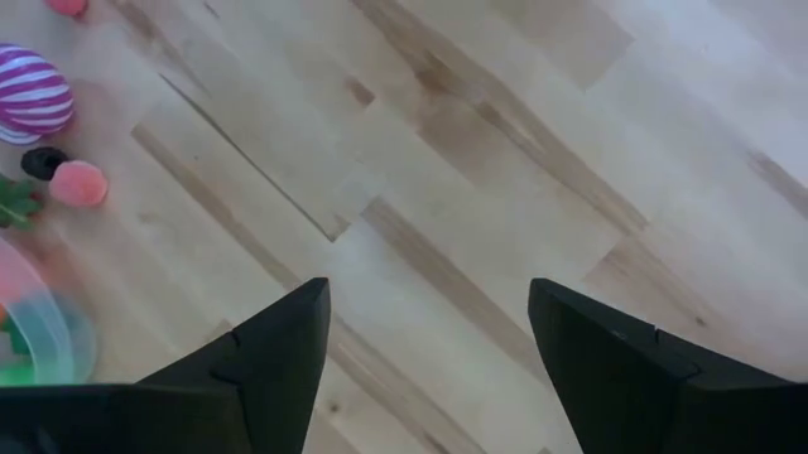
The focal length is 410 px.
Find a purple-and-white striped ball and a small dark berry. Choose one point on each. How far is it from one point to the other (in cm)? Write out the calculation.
Purple-and-white striped ball: pixel (34, 88), depth ≈ 24.5 cm
Small dark berry: pixel (43, 158), depth ≈ 26.5 cm
Offset in the image plane ≈ 4.0 cm
Depth offset = 26.5 - 24.5 = 2.0 cm
Total distance = √(offset in the image plane² + depth offset²) = √(4.0² + 2.0²) = 4.5 cm
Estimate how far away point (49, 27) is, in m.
0.28
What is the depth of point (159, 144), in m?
0.28
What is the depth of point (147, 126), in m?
0.28
